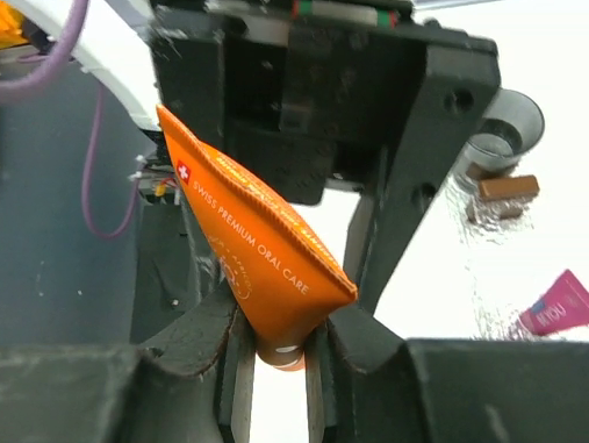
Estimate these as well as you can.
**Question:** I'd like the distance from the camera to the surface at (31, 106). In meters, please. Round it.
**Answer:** Looks like 0.73 m.

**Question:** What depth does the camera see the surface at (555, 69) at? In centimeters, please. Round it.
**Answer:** 61 cm or so.

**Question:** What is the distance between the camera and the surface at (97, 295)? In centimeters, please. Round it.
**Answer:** Roughly 59 cm from the viewpoint.

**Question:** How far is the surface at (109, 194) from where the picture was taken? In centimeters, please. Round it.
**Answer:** 64 cm.

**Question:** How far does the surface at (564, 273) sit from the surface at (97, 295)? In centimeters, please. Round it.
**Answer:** Estimated: 52 cm.

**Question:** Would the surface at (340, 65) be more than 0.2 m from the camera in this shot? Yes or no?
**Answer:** no

